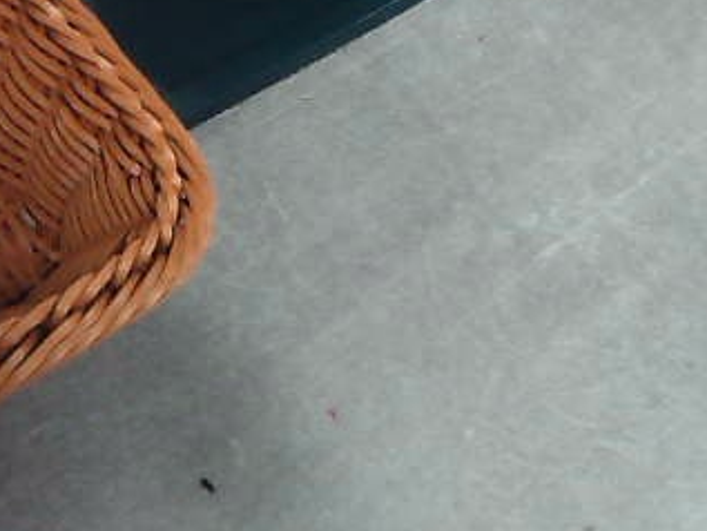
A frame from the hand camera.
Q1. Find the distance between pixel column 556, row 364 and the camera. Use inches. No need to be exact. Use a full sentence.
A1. The distance between the lens and pixel column 556, row 364 is 14 in.

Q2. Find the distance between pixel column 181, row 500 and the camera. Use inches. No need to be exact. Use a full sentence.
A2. The distance between the lens and pixel column 181, row 500 is 12 in.

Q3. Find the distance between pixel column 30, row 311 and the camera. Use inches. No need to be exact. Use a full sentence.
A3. The distance between the lens and pixel column 30, row 311 is 10 in.

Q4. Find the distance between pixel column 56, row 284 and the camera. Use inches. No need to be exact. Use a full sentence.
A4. The distance between the lens and pixel column 56, row 284 is 11 in.

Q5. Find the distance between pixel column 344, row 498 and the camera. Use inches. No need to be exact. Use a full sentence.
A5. The distance between the lens and pixel column 344, row 498 is 12 in.

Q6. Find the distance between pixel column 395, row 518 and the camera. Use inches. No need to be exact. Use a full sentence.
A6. The distance between the lens and pixel column 395, row 518 is 12 in.

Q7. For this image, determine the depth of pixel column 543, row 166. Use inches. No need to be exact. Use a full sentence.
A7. The distance from the camera to pixel column 543, row 166 comes out to 15 in.

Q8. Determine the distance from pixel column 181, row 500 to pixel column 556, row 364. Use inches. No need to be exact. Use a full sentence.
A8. In the real scene, pixel column 181, row 500 and pixel column 556, row 364 are separated by 5 in, point to point.

